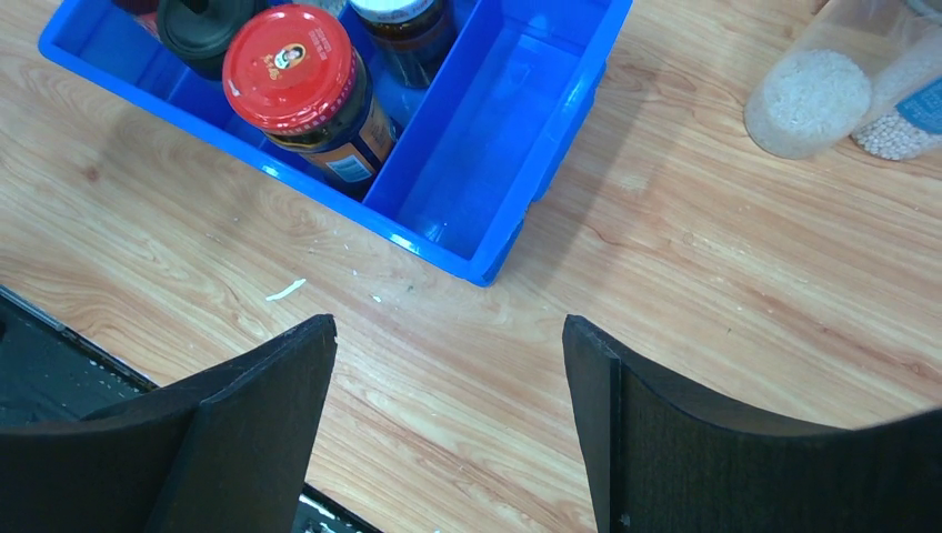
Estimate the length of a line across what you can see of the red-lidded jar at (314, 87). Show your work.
Real size ≈ 10.1 cm
Edges: (240, 32), (392, 146)
Size in pixels = √((392 − 240)² + (146 − 32)²) = 190 px
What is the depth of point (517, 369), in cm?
32.8
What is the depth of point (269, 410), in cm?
10.2
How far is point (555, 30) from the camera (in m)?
0.34
